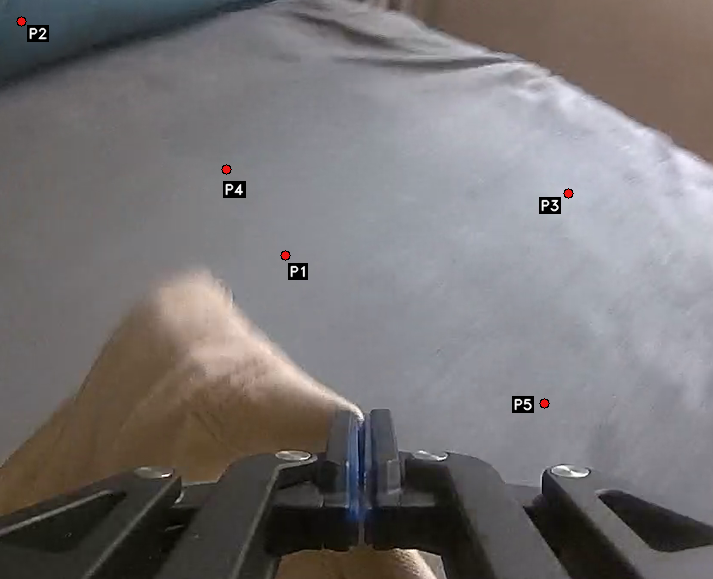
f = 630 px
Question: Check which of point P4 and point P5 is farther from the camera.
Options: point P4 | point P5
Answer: point P4

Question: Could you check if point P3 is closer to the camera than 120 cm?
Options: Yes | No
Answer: Yes

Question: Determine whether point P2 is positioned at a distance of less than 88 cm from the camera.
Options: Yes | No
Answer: Yes

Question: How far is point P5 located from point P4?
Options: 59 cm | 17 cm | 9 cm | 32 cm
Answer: 32 cm

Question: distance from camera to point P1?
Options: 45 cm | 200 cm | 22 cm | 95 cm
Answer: 45 cm

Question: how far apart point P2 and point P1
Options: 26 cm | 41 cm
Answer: 41 cm

